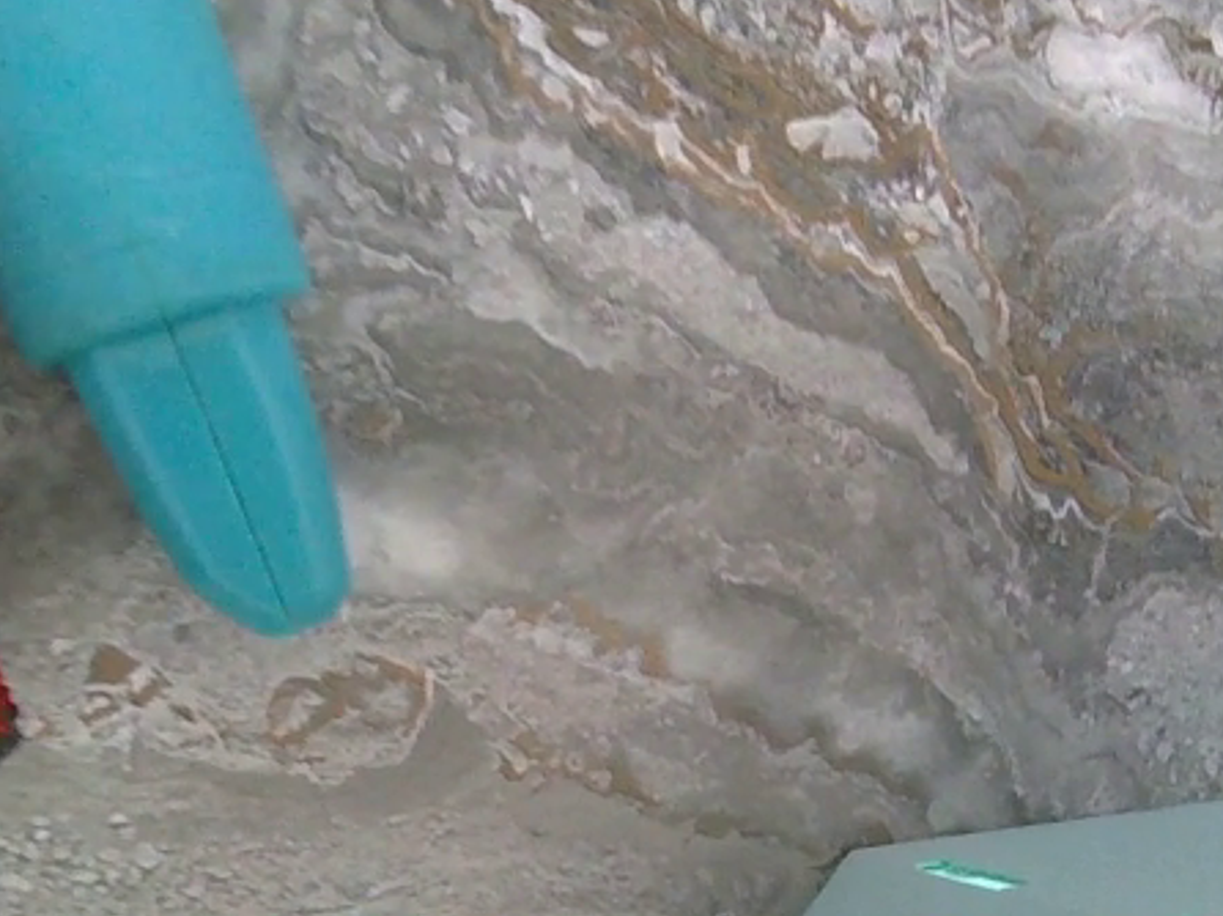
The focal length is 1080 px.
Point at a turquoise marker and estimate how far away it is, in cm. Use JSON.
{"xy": [56, 56], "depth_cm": 10.4}
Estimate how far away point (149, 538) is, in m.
0.136
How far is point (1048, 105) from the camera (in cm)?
18.5
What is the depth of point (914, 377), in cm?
17.8
